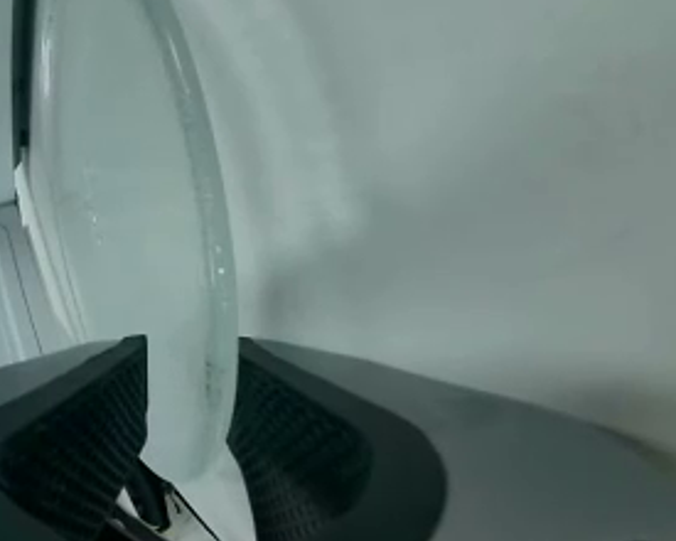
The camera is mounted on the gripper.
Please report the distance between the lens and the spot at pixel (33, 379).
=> 6.6 cm.
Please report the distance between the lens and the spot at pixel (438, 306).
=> 8.2 cm.
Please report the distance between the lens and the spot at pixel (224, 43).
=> 8.6 cm.
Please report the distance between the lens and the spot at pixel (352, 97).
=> 7.5 cm.
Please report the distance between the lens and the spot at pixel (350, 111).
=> 7.7 cm.
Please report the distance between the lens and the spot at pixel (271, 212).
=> 10.1 cm.
